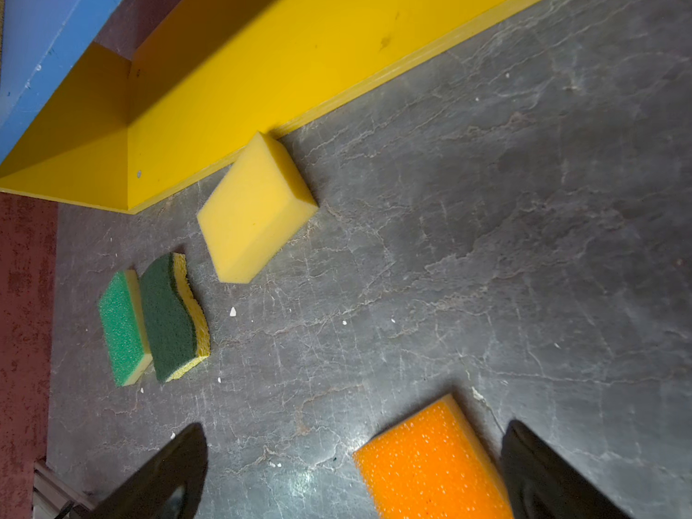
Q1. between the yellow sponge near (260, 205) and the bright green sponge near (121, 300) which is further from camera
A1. bright green sponge

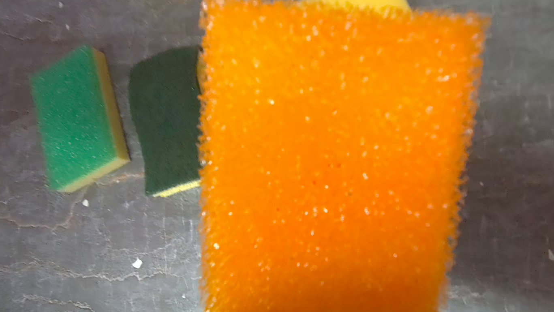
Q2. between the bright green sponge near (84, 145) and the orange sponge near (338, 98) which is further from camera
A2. bright green sponge

